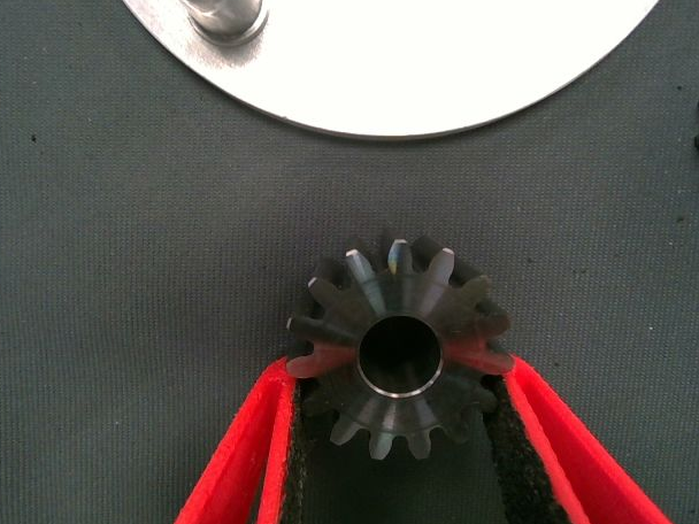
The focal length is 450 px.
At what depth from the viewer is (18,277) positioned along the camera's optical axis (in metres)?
0.114

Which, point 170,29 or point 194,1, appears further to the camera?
point 170,29

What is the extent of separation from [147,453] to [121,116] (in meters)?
0.089

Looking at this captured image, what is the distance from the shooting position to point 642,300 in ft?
0.372

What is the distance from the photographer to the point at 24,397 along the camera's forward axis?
0.389 feet

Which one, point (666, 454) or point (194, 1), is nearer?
point (194, 1)

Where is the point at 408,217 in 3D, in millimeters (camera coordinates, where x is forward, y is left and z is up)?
(109, -15, 11)

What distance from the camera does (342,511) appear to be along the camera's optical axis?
122 mm

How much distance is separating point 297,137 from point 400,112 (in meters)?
0.025

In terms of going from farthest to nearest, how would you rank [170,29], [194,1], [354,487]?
[354,487] → [170,29] → [194,1]

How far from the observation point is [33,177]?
0.361 ft

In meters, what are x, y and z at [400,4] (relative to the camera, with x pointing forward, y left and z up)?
(0.095, -0.011, 0.056)

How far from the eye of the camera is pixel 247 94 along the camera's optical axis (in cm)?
10.2

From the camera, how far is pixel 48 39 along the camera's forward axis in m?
0.106

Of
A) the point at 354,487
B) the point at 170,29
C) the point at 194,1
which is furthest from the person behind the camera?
the point at 354,487

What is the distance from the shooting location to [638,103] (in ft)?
0.346

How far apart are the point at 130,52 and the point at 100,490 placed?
0.381 feet

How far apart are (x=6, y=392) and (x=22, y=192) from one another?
2.13 inches

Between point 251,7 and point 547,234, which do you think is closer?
point 251,7

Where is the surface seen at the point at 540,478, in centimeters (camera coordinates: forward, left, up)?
(6.5, -2.8, -3.2)

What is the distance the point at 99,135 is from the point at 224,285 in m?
0.048

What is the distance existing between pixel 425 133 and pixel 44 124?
0.305 feet

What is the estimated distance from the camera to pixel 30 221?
4.39 inches
